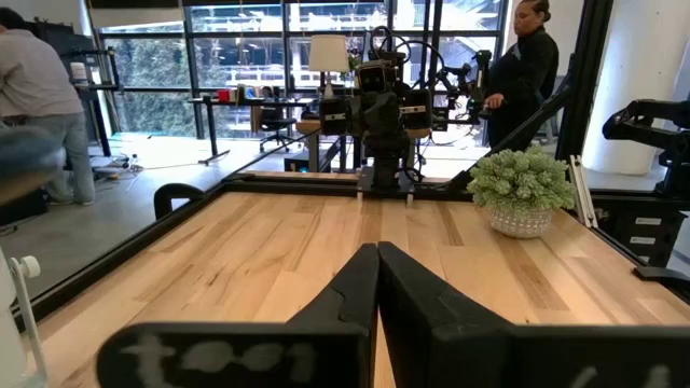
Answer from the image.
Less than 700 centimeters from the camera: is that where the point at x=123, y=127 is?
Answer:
yes
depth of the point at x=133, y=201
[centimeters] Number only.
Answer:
313
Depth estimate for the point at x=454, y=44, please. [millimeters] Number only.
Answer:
3741
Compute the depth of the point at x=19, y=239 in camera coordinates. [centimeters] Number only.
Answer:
241
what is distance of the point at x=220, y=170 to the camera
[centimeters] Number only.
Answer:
360
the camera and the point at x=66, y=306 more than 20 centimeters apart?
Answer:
yes
